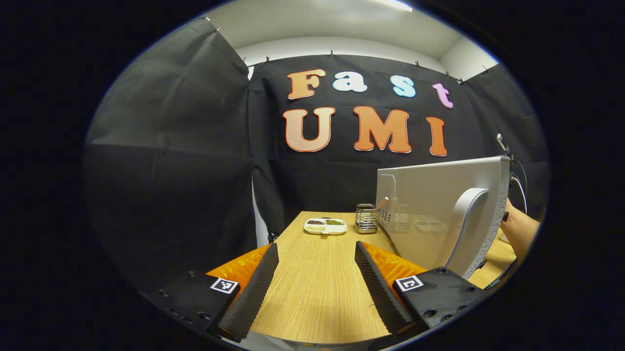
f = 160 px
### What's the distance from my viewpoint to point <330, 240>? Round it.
47 cm

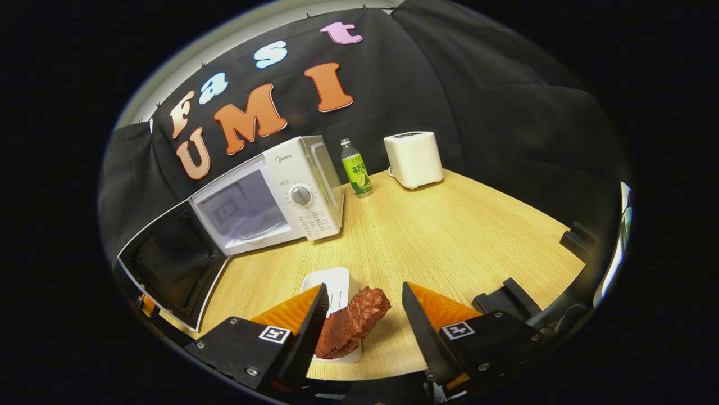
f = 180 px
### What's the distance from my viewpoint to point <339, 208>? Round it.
47 cm

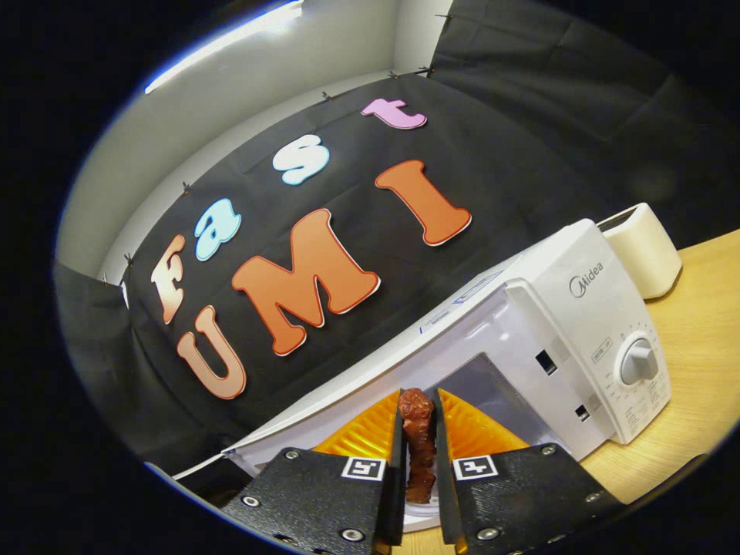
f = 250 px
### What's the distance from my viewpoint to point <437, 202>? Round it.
62 cm

